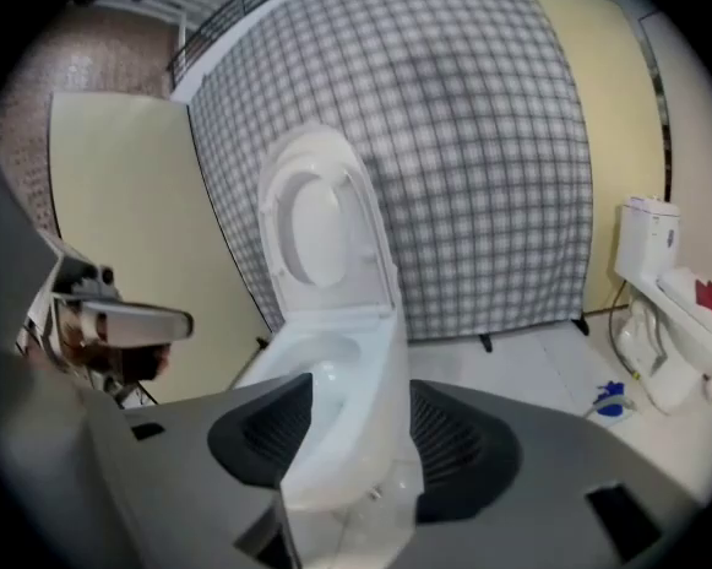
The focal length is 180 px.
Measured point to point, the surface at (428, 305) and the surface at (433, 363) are 27.7 cm apart.
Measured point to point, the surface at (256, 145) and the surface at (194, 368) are 116.1 cm apart.
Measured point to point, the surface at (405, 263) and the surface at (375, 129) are 50.9 cm apart.
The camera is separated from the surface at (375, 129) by 53.1 cm.
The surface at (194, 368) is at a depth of 75.0 cm.
